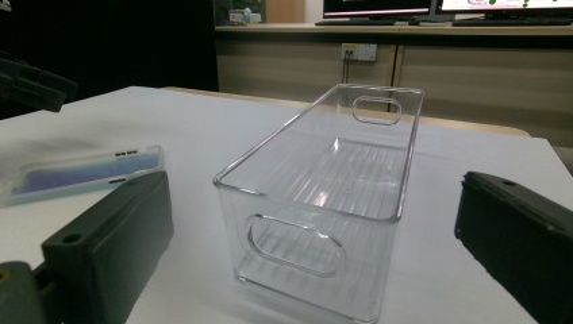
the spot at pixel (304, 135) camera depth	10.9 inches
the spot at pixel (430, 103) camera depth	56.7 inches
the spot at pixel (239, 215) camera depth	6.5 inches
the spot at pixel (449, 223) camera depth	9.3 inches
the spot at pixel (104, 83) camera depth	41.2 inches
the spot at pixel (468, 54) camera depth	50.6 inches
